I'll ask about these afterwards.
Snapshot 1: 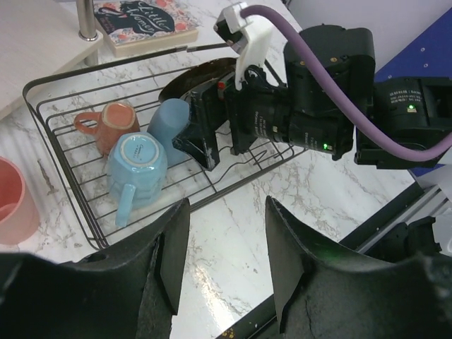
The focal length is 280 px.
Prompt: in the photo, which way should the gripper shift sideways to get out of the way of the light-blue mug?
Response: Right

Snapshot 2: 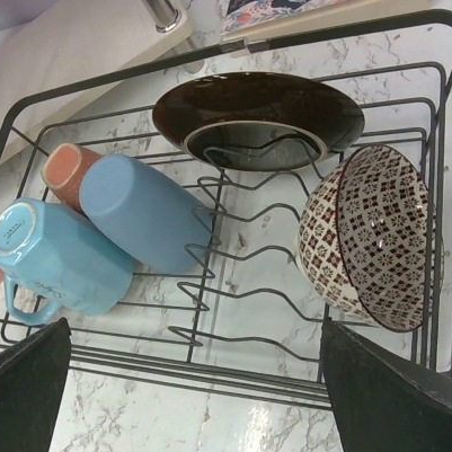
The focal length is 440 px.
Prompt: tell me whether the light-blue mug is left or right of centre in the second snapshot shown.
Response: Left

